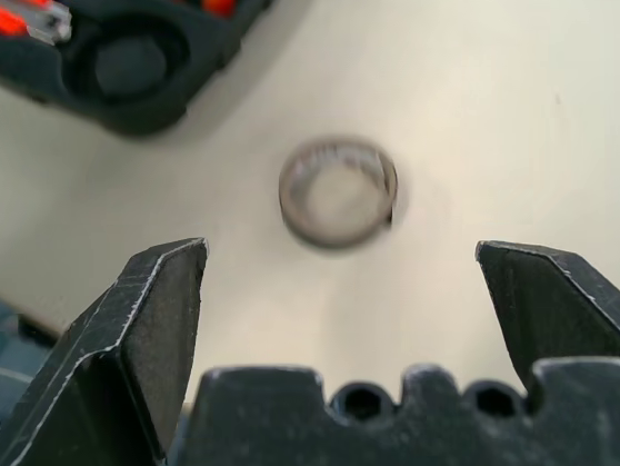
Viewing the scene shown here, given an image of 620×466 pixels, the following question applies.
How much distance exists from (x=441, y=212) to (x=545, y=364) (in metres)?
0.153

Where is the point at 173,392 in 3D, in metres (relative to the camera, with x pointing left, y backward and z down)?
(0.023, -0.075, 0.027)

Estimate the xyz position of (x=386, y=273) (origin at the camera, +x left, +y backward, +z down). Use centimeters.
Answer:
(-3.3, -19.1, 1.7)

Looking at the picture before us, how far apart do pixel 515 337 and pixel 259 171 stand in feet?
0.480

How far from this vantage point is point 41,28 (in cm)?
20.9

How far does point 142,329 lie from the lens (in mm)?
64

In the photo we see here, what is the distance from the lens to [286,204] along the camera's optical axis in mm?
202

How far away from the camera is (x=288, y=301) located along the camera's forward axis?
0.621ft

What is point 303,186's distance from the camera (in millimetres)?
206

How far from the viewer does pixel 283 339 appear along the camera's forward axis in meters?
0.184

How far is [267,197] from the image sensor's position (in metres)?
0.206

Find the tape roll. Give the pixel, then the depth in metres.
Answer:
(338, 192), 0.204 metres

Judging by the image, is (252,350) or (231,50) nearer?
(252,350)

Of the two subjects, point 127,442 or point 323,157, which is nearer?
point 127,442

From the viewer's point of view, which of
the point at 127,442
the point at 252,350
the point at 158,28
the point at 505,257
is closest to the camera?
the point at 127,442

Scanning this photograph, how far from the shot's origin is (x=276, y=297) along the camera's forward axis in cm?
19.0

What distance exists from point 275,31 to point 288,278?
0.136 m

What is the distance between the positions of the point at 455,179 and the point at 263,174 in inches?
3.54
